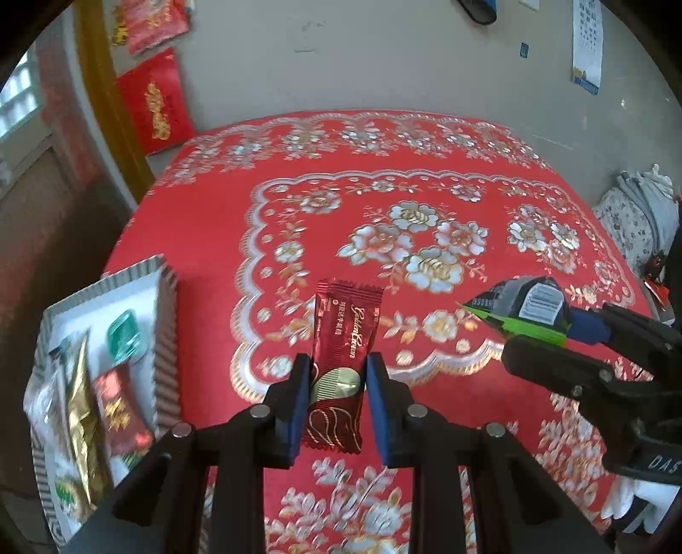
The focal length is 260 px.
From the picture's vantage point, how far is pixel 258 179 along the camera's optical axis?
326 millimetres

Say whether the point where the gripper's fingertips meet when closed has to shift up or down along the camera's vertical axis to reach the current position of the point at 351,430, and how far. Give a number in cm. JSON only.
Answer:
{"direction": "down", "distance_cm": 2.8}

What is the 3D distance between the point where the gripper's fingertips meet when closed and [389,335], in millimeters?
81

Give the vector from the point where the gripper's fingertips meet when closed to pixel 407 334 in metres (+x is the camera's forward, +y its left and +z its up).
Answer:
(0.070, -0.056, 0.003)

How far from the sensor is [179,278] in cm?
23.7

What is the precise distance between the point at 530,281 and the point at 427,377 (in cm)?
10.7

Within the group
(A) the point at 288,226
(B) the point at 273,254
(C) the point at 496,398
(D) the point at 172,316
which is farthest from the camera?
(A) the point at 288,226

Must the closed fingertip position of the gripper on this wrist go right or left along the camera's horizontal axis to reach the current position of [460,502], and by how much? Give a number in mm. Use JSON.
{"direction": "right", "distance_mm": 28}

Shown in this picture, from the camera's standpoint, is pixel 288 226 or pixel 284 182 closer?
pixel 288 226

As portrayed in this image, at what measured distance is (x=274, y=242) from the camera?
25.7 centimetres

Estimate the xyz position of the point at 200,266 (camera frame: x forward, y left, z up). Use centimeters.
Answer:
(24.4, 14.2, 2.9)

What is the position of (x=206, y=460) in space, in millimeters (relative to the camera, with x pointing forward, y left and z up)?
(63, 41, -53)

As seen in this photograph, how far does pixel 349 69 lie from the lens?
0.417 meters

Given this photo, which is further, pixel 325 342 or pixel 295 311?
pixel 295 311

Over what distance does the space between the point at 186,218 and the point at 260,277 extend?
0.532 ft

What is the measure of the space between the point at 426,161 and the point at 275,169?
0.229 m

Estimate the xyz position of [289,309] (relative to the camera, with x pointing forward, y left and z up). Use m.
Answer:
(0.215, 0.039, -0.013)

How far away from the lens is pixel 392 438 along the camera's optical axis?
2.71 inches

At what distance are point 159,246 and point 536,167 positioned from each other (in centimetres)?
67.7

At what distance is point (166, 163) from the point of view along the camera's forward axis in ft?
1.734

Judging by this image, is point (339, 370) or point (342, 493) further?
point (342, 493)

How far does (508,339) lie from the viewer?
0.311ft

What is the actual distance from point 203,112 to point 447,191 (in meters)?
0.559

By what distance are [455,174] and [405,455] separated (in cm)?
38.5

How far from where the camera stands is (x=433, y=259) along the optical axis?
24.2 centimetres

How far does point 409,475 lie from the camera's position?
0.141 meters

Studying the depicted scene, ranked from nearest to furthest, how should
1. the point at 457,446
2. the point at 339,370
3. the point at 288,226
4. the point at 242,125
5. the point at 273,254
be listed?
the point at 457,446, the point at 339,370, the point at 273,254, the point at 288,226, the point at 242,125
